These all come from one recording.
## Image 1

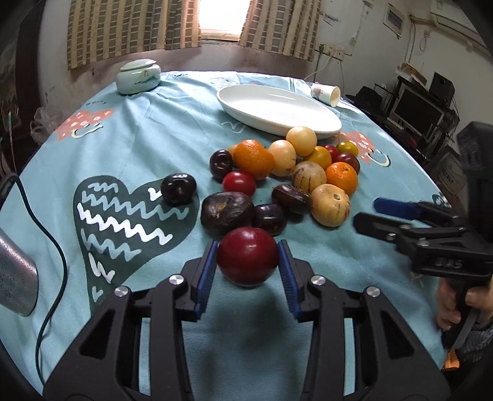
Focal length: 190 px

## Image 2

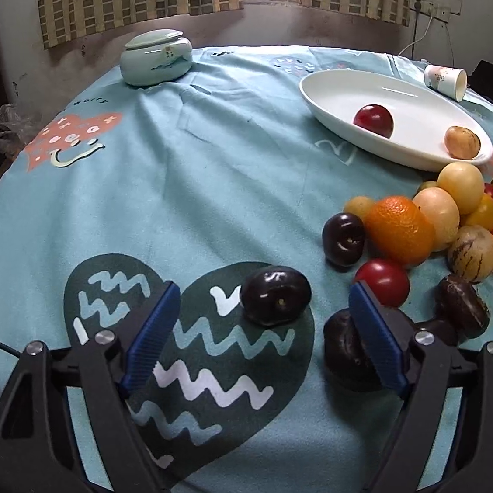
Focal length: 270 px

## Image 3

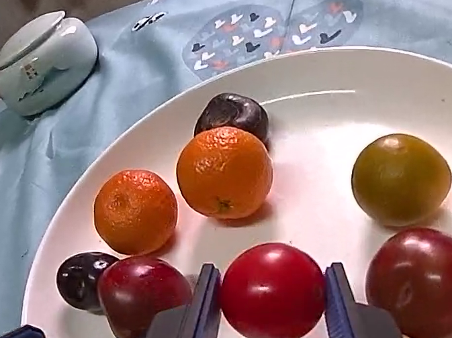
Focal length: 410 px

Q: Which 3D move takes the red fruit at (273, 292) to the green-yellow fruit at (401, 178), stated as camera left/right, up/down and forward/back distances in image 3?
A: right: 50 millimeters, then up: 31 millimeters, then forward: 45 millimeters
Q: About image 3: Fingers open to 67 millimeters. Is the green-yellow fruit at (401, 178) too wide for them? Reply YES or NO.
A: NO
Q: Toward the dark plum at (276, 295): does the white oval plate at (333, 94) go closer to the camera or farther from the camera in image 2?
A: closer
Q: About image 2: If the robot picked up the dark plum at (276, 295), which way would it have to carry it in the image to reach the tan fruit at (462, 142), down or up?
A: up
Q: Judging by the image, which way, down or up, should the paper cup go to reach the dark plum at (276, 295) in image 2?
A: down
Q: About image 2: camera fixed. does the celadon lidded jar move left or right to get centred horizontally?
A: right
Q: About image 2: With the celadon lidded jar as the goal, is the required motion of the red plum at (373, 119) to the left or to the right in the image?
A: left
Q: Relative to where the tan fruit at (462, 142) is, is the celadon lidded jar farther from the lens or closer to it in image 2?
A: farther
